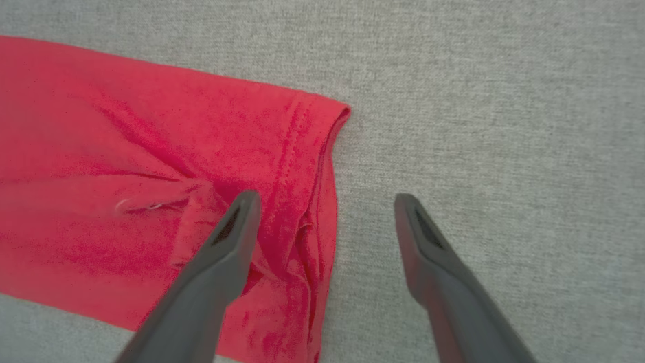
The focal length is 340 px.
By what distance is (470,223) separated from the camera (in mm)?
140

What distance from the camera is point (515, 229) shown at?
0.14 metres

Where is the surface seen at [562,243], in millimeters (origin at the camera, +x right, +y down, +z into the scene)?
(94, 24, 134)

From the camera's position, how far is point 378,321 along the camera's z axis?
0.15 metres

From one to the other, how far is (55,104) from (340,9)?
154 mm

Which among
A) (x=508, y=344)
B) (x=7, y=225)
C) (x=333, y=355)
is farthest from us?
(x=7, y=225)

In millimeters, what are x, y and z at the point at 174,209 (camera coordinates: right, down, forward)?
(-71, 13, 159)

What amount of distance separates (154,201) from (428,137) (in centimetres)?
12.8

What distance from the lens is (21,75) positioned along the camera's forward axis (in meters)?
0.17

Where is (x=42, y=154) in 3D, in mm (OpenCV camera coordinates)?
(-152, -15, 174)

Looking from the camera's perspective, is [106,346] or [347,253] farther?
[106,346]

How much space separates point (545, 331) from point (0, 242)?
0.28m

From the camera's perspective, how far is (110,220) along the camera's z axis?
0.17 meters

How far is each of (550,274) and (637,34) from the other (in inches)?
3.94

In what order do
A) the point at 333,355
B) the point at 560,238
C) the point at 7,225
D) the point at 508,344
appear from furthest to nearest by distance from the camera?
the point at 7,225 → the point at 333,355 → the point at 560,238 → the point at 508,344

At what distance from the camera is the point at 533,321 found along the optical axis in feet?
0.45

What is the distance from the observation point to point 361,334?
15.2 cm

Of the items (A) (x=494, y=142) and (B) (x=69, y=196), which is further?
(B) (x=69, y=196)

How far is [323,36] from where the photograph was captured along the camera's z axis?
0.15 m

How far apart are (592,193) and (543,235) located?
24 mm

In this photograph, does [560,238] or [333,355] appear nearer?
[560,238]

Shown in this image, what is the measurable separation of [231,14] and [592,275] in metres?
0.19

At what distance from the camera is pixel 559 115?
0.13 meters
